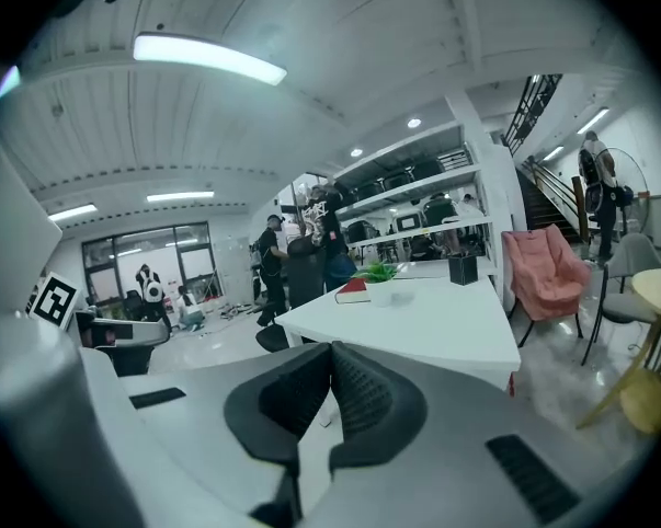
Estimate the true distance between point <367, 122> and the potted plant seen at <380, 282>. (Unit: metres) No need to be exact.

2.7

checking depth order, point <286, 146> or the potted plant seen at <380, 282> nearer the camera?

potted plant seen at <380, 282>

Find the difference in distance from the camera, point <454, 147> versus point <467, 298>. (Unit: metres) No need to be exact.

0.9

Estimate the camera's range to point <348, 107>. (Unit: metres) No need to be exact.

1.8

